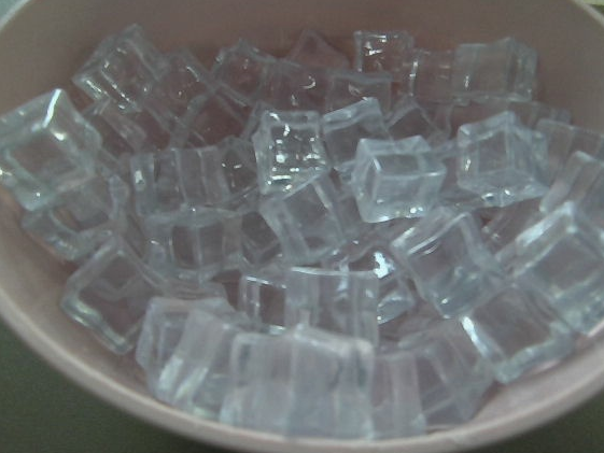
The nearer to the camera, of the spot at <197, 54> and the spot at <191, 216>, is the spot at <191, 216>.
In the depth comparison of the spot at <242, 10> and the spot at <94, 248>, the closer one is the spot at <94, 248>.
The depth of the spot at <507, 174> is 16.7 cm.
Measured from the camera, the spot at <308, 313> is 14.9 cm away.
